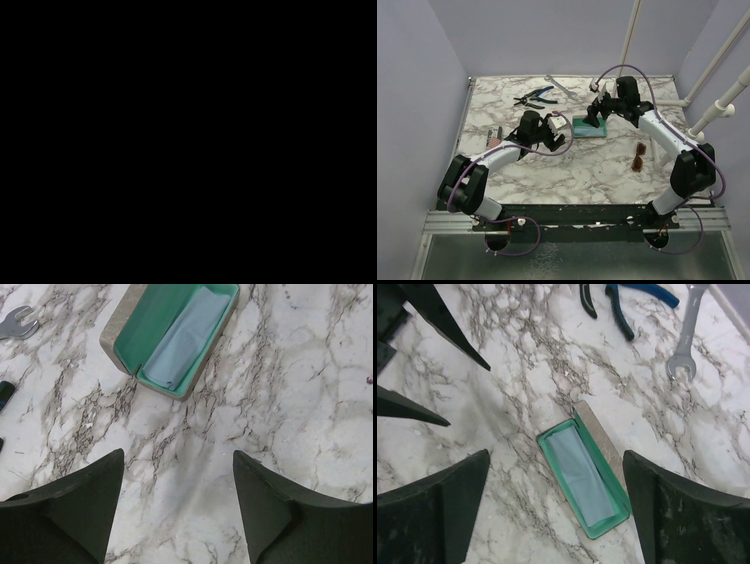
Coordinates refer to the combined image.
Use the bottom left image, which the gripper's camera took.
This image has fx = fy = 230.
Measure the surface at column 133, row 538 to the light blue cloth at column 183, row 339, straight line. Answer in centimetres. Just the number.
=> 22.8
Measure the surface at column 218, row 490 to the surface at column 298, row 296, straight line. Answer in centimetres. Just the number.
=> 25.3
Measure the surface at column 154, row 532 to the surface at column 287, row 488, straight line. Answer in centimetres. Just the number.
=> 18.9
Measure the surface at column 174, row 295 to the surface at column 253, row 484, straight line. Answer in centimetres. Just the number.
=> 25.0
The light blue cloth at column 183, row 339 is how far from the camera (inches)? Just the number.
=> 10.6
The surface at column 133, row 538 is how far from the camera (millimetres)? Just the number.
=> 237
